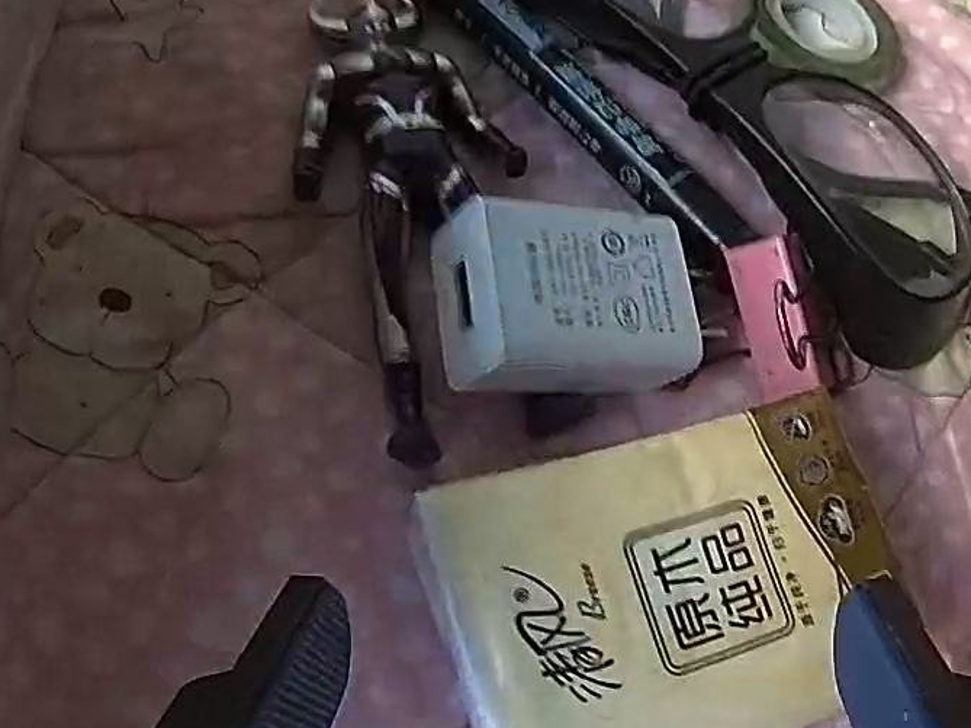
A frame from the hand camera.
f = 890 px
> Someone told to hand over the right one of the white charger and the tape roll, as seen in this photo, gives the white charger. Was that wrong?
Yes
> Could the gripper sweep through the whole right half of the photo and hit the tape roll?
Yes
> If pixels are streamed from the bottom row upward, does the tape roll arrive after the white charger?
Yes
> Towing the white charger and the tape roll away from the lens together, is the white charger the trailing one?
Yes
